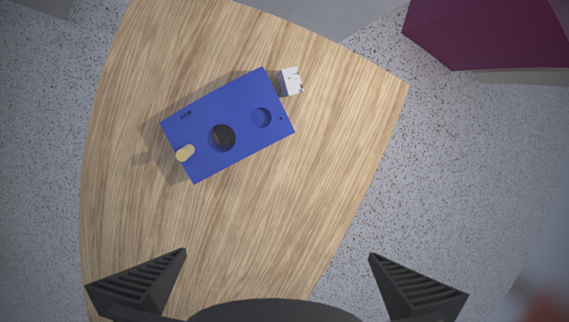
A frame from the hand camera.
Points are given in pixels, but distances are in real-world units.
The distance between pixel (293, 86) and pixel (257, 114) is 7 cm.
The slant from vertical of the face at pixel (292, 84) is 90 degrees.
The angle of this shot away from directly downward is 15 degrees.
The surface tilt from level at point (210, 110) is 0 degrees.
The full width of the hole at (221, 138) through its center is 4 cm.
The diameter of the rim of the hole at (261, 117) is 3 cm.
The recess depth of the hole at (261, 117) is 1 cm.
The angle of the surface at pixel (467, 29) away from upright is 0 degrees.
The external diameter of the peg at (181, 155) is 2 cm.
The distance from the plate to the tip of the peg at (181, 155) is 4 cm.
